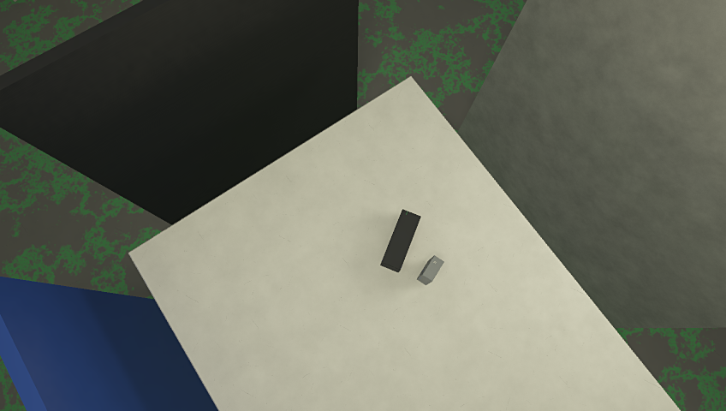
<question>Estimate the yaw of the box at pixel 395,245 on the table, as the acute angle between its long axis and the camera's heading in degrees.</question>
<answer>18</answer>
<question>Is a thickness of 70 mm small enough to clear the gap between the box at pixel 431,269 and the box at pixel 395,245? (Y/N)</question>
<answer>N</answer>
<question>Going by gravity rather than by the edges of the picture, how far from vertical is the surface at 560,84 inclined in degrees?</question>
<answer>0</answer>
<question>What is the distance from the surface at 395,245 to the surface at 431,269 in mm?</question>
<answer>74</answer>
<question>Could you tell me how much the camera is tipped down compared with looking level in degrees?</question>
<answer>75</answer>
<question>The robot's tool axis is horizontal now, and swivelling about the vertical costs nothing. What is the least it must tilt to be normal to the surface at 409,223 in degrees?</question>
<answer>90</answer>
